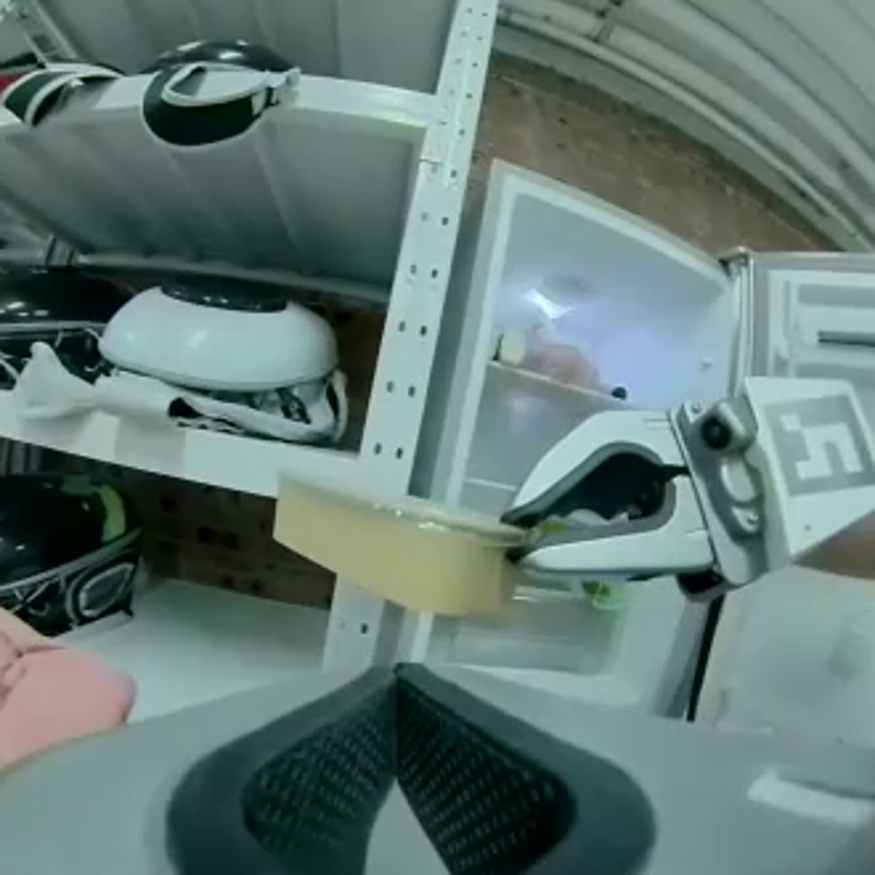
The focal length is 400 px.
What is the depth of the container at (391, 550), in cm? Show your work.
Physical span ≈ 4.8 cm
Edges: (382, 598), (406, 503)
Span in pixels = √((406 − 382)² + (598 − 503)²) = 98 px
Depth = focal length × physical span / span in pixels = 400 × 4.8 / 98 = 19.6 cm
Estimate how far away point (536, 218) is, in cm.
53.5
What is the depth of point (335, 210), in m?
0.60
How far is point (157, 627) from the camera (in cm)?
73.1
